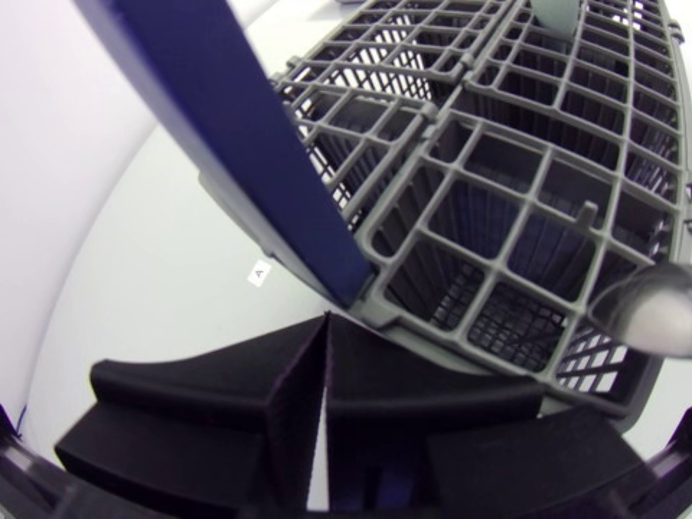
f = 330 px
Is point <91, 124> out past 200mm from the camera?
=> Yes
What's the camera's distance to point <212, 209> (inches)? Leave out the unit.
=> 11.4
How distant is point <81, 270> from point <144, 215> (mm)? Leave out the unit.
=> 165
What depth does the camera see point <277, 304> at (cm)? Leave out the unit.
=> 22.1
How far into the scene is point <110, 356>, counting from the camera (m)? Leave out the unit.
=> 0.270
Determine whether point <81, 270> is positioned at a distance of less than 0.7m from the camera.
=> Yes
